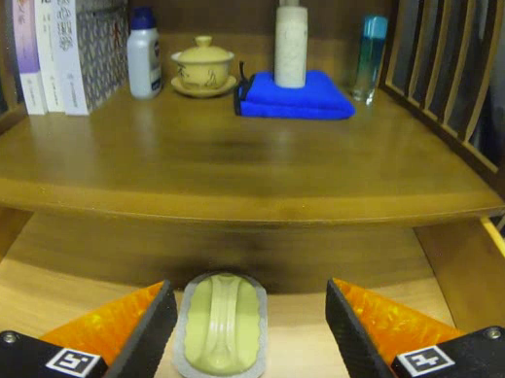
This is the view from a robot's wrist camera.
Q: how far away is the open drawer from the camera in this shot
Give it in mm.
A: 224
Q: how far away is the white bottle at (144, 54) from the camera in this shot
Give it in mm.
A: 362
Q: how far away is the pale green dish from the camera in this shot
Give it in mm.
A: 200
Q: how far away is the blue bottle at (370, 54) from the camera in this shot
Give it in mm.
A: 395
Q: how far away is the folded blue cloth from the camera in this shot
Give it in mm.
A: 373
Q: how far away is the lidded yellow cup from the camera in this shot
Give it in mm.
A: 371
